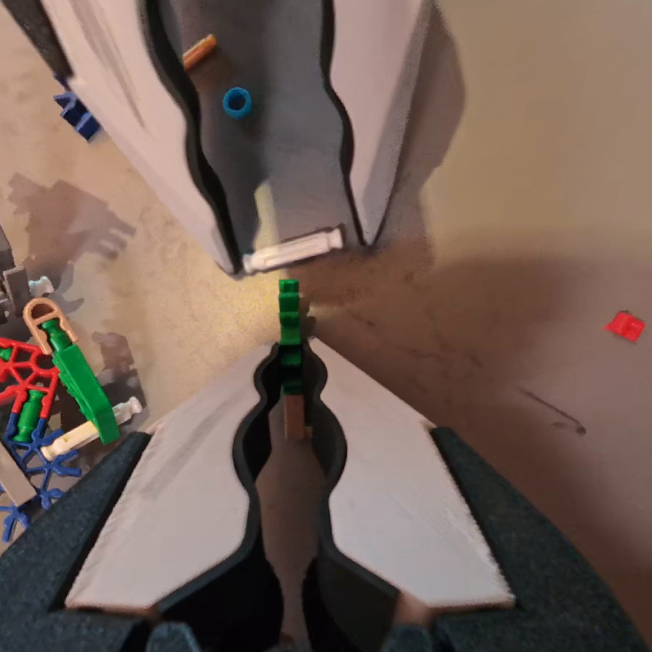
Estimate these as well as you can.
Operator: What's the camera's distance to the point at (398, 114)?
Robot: around 122 millimeters
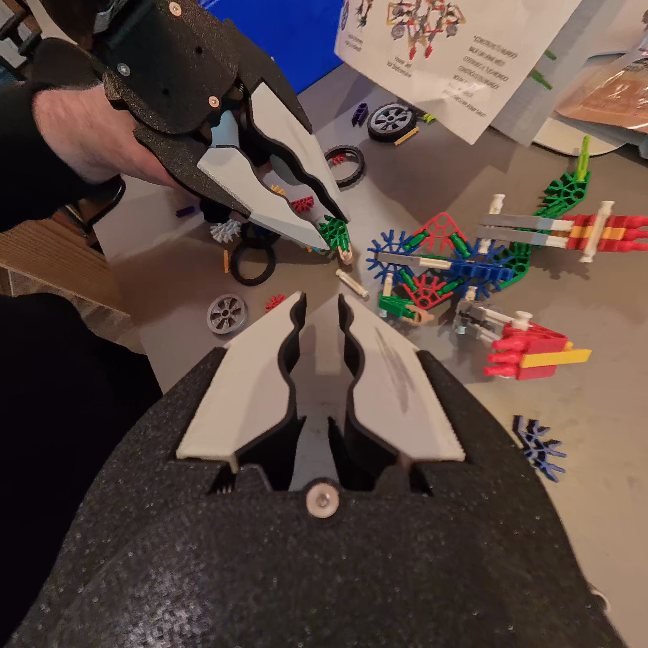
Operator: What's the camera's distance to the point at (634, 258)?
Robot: around 177 millimeters
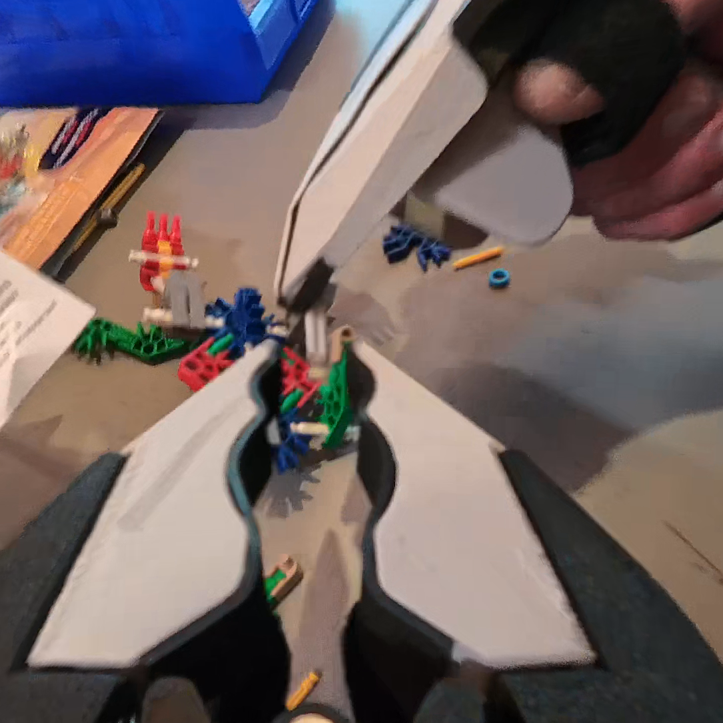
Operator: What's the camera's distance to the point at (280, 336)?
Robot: around 242 millimeters
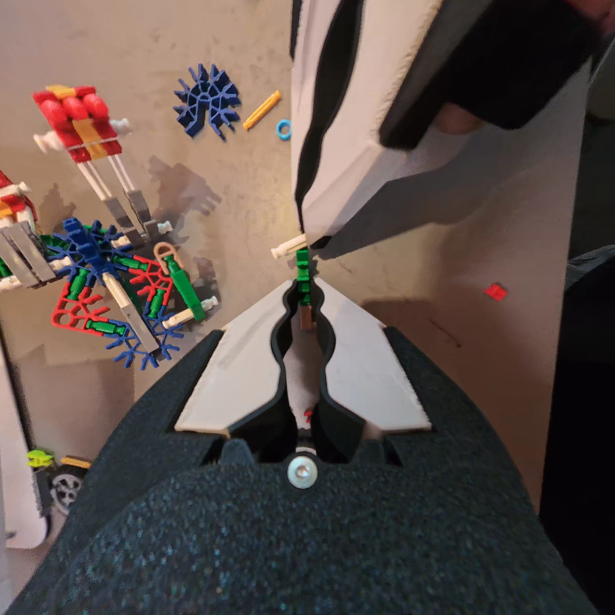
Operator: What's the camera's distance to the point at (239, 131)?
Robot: around 148 millimeters
